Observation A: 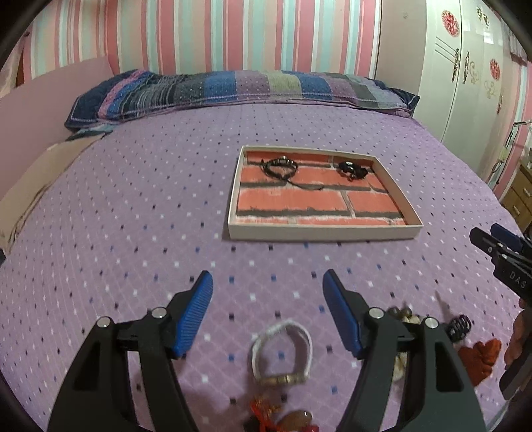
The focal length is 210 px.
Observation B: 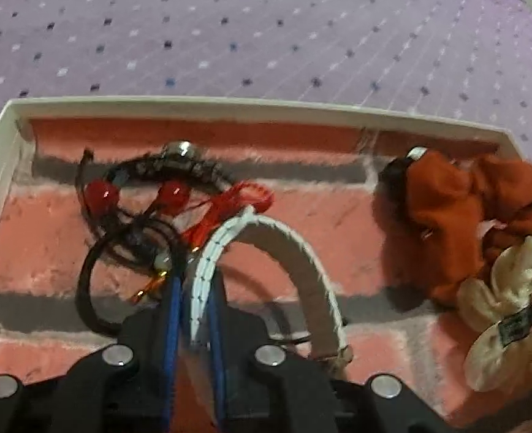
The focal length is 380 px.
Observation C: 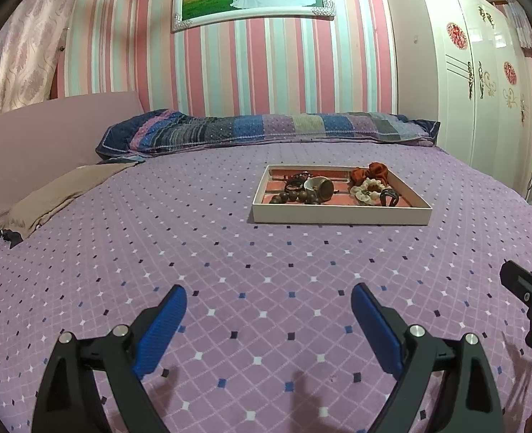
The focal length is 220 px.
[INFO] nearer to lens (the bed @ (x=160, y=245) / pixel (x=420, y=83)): the bed @ (x=160, y=245)
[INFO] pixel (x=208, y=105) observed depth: 1.629 metres
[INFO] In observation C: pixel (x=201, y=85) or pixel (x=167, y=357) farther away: pixel (x=201, y=85)
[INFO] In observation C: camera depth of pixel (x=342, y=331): 0.172 metres
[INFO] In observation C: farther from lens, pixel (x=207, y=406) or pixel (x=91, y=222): pixel (x=91, y=222)
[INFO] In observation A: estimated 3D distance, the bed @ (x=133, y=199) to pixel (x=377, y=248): 0.469 metres
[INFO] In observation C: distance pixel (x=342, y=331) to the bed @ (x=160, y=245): 0.284 metres
